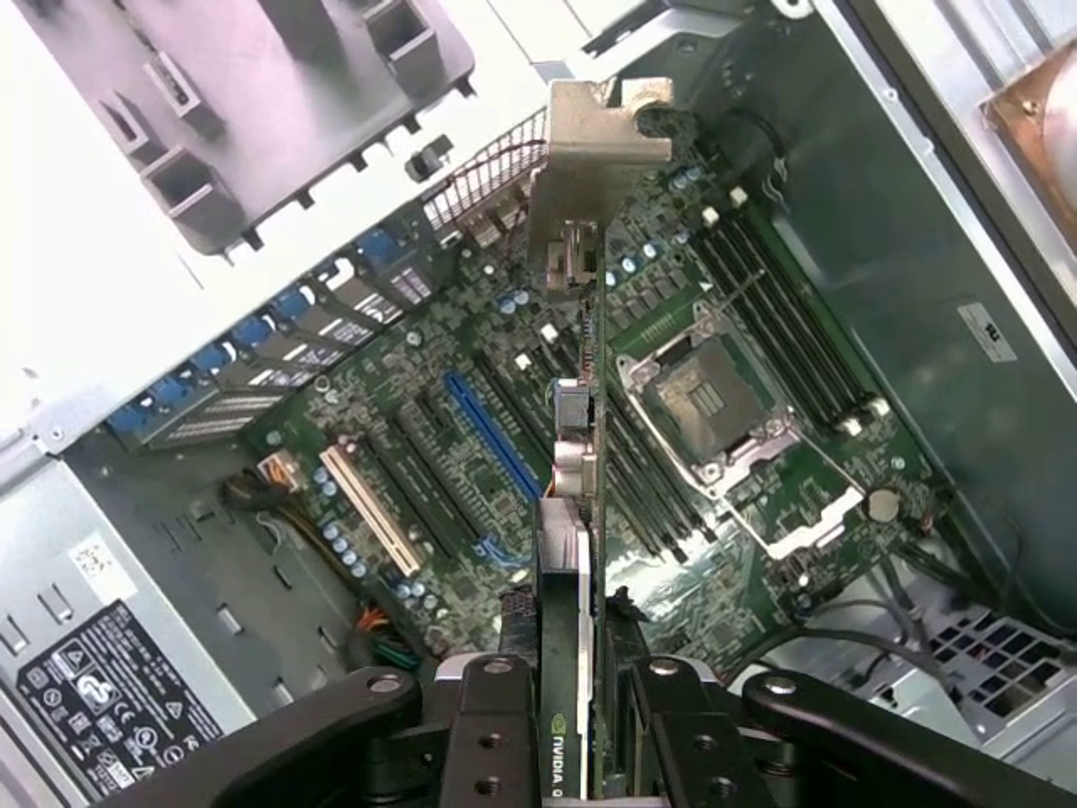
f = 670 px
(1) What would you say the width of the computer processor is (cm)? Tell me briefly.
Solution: Maybe 4.8 centimeters.
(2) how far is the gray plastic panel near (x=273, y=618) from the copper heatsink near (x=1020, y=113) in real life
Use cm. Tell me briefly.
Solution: roughly 52.5 centimeters
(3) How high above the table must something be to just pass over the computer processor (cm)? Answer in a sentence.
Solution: Its top is 2.0 centimeters up.
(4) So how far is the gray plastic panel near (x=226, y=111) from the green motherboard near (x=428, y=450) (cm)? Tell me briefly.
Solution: Looks like 23.8 centimeters.
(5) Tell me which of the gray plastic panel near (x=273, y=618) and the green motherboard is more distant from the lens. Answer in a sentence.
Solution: The green motherboard, it's more distant.
